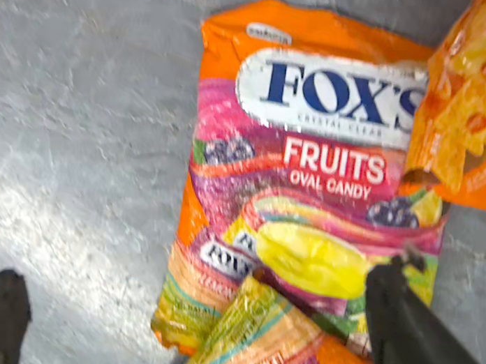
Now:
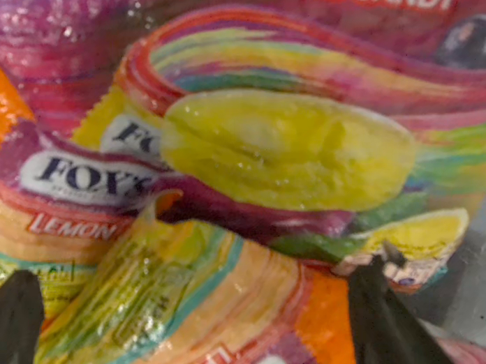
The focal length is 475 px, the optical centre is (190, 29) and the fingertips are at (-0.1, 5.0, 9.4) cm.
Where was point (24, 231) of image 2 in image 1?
[197, 283]
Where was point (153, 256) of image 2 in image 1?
[249, 296]
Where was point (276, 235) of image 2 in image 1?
[312, 312]
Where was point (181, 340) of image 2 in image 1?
[260, 344]
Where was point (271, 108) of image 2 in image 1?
[300, 233]
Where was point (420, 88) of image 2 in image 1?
[362, 232]
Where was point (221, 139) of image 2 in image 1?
[281, 246]
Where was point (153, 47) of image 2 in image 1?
[254, 201]
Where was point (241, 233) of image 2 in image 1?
[293, 307]
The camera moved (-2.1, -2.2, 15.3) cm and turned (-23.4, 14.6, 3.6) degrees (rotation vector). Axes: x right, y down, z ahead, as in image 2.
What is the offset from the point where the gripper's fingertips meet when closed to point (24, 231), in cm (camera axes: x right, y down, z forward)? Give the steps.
In image 1: (197, 283)
Lens distortion: small, but non-square pixels can throw off triangulation
Depth: about 9.6 cm
Right of the camera: about -3.4 cm
Down from the camera: about 3.8 cm
From the fingertips = (right, down, depth) - fingertips = (-3.4, 3.8, 9.6) - (-0.1, 5.0, 9.4) = (-3.3, -1.2, 0.2) cm
Between the fingers? maybe
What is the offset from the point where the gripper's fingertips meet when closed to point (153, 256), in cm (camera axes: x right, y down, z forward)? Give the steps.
In image 1: (249, 296)
Lens distortion: small, but non-square pixels can throw off triangulation
Depth: about 9.5 cm
Right of the camera: about -0.7 cm
Down from the camera: about 4.3 cm
From the fingertips = (right, down, depth) - fingertips = (-0.7, 4.3, 9.5) - (-0.1, 5.0, 9.4) = (-0.6, -0.7, 0.1) cm
Between the fingers? yes
